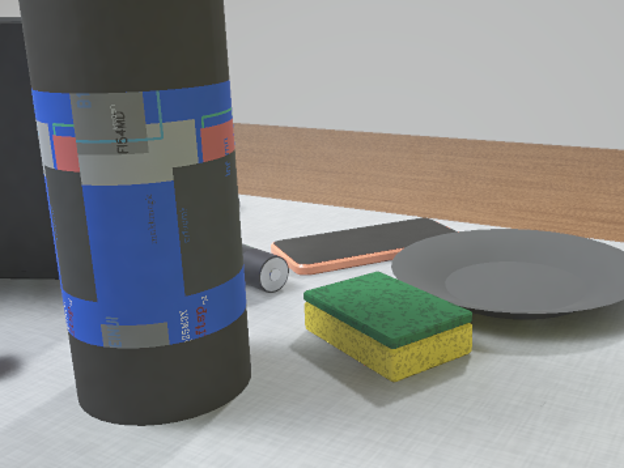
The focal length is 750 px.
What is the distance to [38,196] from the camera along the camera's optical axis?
518 mm

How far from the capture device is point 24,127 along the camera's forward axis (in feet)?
1.58

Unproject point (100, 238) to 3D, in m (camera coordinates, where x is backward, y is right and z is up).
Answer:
(-0.337, -0.092, -0.002)

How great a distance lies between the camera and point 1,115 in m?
0.48

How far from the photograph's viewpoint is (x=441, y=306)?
415 mm

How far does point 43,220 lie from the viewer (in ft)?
1.74

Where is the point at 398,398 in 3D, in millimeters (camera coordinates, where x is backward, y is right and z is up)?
(-372, 43, -82)

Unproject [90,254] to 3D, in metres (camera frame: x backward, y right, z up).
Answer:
(-0.341, -0.097, -0.009)

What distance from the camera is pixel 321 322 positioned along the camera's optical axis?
1.429 feet

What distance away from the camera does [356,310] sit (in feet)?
1.36

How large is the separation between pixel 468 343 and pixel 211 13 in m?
0.22

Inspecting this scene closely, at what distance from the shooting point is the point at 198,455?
0.34m

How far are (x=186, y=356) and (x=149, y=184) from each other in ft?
0.27

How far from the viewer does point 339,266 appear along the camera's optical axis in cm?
55.4
